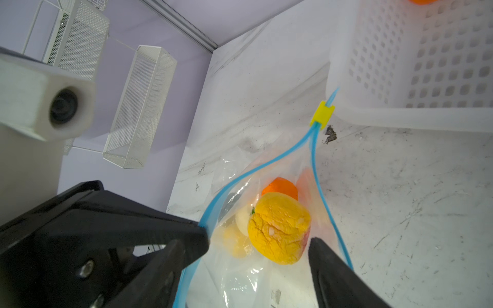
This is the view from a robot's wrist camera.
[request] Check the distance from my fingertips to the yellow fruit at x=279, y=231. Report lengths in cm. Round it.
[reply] roughly 8 cm
